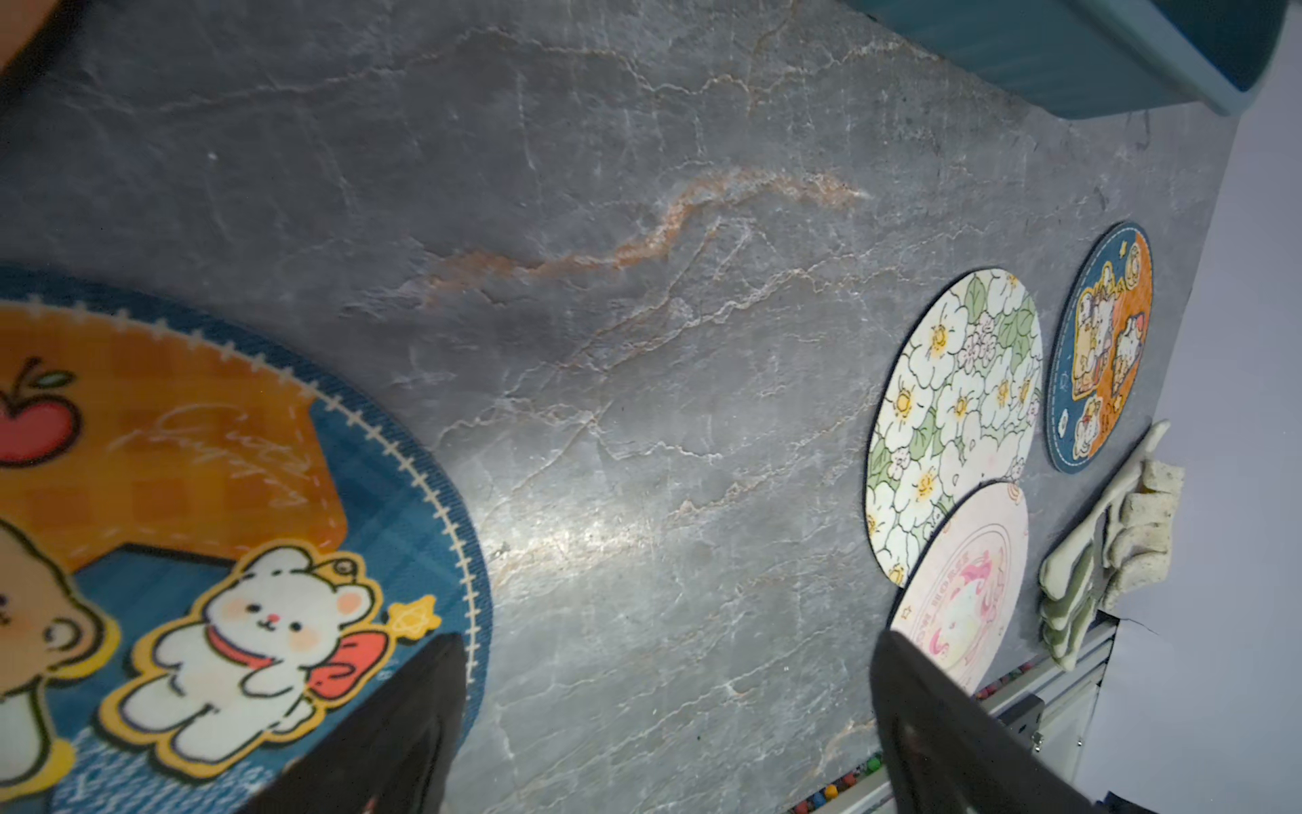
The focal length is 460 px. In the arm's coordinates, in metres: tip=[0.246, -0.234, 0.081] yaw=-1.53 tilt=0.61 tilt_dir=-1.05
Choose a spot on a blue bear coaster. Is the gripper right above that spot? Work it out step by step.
Blue bear coaster: pixel (212, 562)
Spot straight below the gripper: (549, 531)
Error right in the picture ≈ -0.081 m
Error up in the picture ≈ 0.013 m, after correcting for the viewing angle (in raw pixels, the point is below the landing spot)
Picture right, in the arm's axes = (cos(yaw), sin(yaw)) = (cos(-1.53), sin(-1.53)) = (0.041, -0.999)
Picture up, in the arm's axes = (-sin(yaw), cos(yaw)) = (0.999, 0.041)
Move = error right * picture right + error up * picture up = -0.081 * (0.041, -0.999) + 0.013 * (0.999, 0.041) = (0.010, 0.081) m
Goal = tip + move = (0.246, -0.234) + (0.010, 0.081) = (0.256, -0.153) m
Distance to move = sqrt(0.010^2 + 0.081^2) = 0.082 m
Lined up (within 0.02 m)? 0.082 >= 0.02, so no
